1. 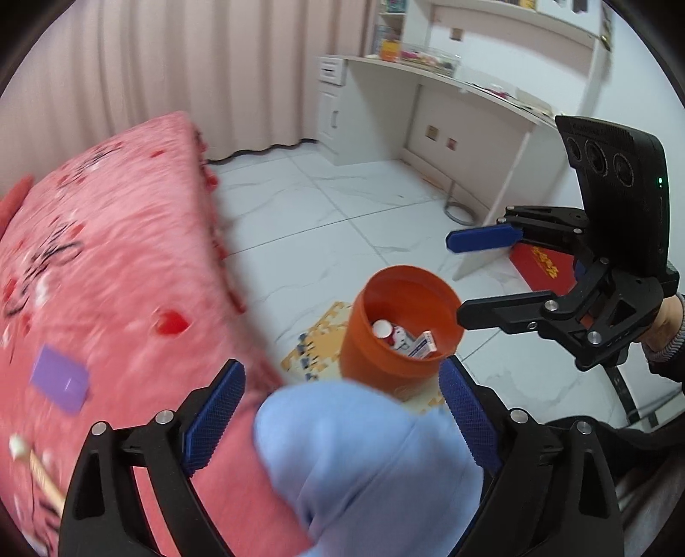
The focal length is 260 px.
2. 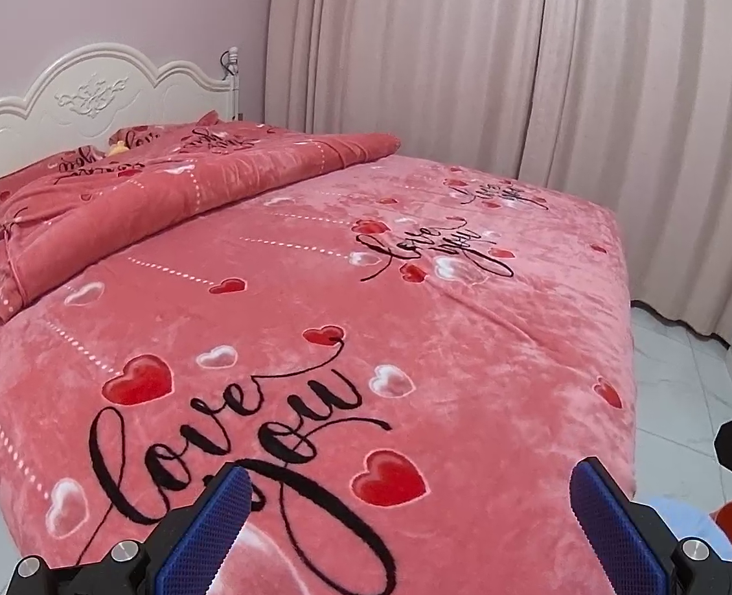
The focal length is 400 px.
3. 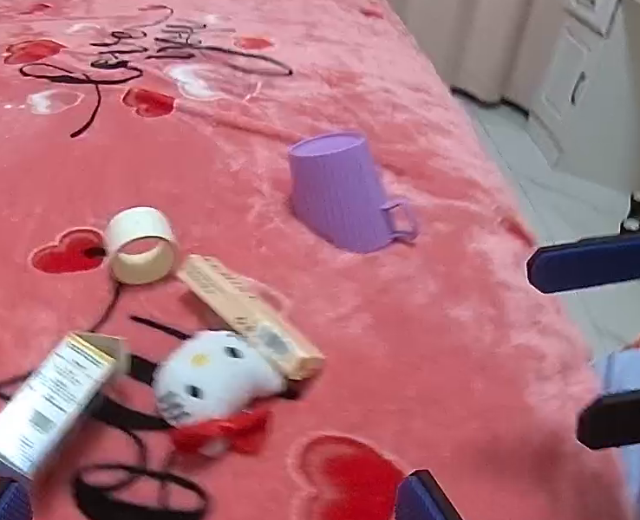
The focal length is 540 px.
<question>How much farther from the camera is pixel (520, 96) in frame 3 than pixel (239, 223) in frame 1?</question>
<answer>911 millimetres</answer>
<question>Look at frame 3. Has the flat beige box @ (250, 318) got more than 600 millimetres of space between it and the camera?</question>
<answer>No</answer>
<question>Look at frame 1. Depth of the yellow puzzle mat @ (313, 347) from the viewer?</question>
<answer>785 millimetres</answer>
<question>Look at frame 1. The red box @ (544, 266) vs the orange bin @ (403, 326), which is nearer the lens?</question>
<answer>The orange bin</answer>
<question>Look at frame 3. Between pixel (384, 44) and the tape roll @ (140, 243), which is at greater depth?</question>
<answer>Pixel (384, 44)</answer>
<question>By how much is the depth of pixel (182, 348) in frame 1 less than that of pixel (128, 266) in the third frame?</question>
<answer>58 millimetres</answer>
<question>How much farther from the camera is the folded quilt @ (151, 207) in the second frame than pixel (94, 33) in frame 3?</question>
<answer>161 millimetres</answer>
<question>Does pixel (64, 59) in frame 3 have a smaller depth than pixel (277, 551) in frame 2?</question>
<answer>No</answer>
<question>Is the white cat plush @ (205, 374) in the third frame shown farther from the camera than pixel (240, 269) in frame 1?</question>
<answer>No</answer>
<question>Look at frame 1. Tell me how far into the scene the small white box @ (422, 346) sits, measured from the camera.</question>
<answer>641 millimetres</answer>
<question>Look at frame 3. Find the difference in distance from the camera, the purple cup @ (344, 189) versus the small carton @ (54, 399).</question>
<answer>157 millimetres</answer>
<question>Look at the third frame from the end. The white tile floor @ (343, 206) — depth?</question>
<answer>1262 millimetres</answer>
